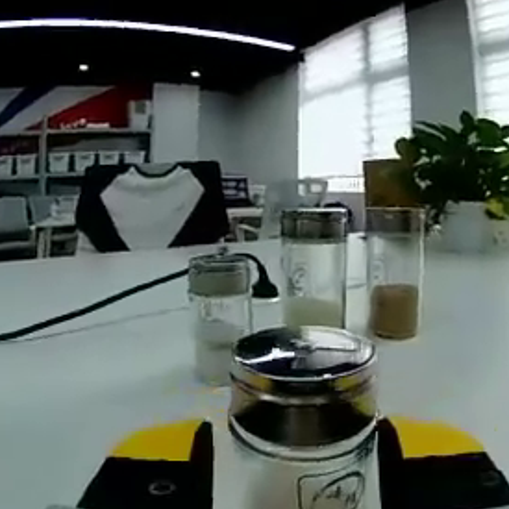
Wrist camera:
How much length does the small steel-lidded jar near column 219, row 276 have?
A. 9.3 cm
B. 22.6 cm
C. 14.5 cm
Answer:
A.
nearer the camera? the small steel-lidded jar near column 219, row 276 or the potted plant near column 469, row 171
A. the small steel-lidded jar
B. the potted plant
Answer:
A.
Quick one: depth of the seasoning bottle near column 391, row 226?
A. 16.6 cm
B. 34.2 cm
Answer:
B.
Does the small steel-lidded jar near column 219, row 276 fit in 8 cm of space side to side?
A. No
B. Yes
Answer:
B.
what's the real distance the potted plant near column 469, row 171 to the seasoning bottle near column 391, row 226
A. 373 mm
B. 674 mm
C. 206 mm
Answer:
B.
